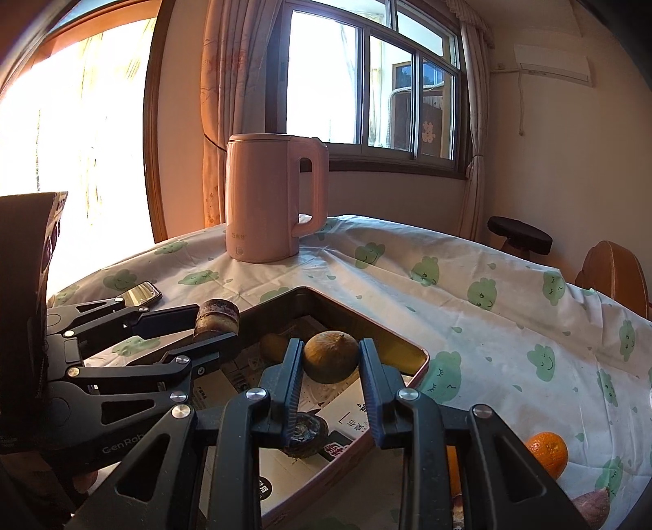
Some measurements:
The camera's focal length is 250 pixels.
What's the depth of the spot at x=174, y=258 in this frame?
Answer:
38.4 cm.
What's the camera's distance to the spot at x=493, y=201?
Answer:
196.4 cm.
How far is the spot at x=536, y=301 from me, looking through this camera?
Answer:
26.0 cm.
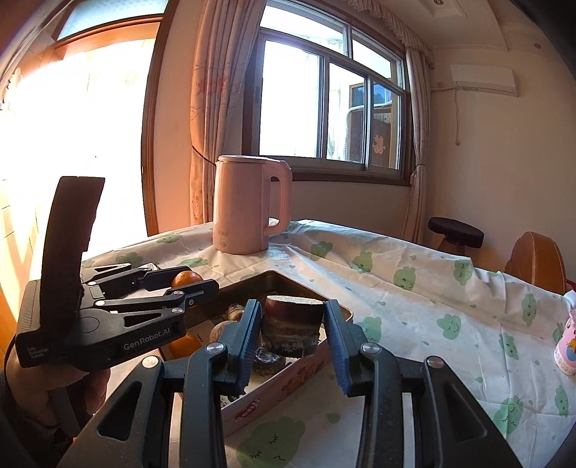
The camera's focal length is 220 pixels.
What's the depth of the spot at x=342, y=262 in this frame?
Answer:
43.1 cm.
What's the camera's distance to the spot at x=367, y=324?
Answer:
28.0 cm.
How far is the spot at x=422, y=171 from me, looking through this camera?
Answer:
190.9 cm.
